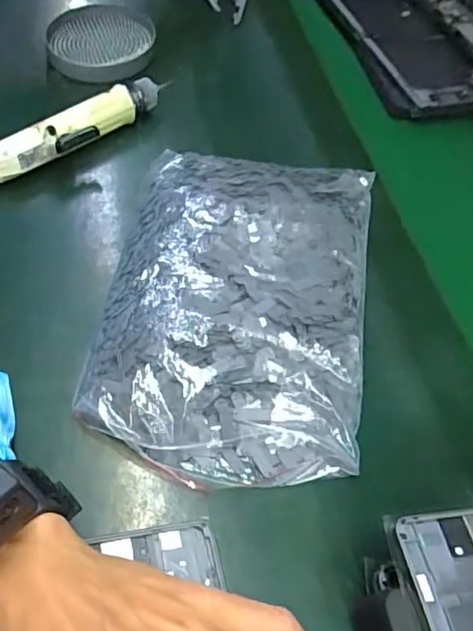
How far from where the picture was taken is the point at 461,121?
595mm

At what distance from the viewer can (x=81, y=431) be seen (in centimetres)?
34.0

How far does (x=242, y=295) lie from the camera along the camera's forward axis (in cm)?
39.1

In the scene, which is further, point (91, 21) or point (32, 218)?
point (91, 21)

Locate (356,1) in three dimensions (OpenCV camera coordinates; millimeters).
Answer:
(127, -362, 700)

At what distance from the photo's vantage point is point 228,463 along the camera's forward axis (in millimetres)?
343

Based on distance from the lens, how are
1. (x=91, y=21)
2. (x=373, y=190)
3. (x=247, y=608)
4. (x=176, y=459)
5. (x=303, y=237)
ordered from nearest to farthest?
(x=247, y=608)
(x=176, y=459)
(x=303, y=237)
(x=373, y=190)
(x=91, y=21)

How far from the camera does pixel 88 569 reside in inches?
8.85

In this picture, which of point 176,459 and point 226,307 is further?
point 226,307

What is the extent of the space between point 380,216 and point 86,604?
0.377 metres

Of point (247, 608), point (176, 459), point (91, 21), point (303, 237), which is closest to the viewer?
point (247, 608)

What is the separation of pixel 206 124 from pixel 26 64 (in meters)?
0.210

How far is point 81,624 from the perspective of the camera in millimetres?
204

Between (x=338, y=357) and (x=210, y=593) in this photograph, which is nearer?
(x=210, y=593)

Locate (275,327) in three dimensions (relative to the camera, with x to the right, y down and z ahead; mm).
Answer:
(21, 11, 379)

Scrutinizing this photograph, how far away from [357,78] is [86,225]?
345 mm

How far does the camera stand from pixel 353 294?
0.414 meters

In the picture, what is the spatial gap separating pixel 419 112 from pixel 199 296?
0.333 m

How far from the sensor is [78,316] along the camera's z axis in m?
0.379

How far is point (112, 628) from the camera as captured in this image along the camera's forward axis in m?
0.204

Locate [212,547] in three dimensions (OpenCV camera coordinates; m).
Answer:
(-0.016, 0.128, 0.286)

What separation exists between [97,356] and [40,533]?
149 millimetres

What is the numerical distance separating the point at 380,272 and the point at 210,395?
17.7 cm
